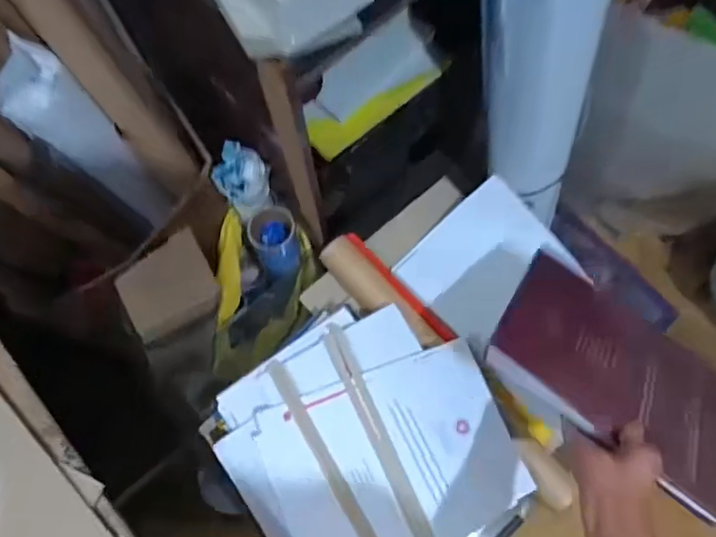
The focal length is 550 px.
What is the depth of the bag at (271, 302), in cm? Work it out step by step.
Edges: (234, 210), (222, 382)
Real span ~ 28.6 cm
Span in the image = sqrt((234 - 222)**2 + (382 - 210)**2) = 172 px
Distance from the camera = focal length * real span / span in the image = 550 * 28.6 / 172 = 91.5 cm
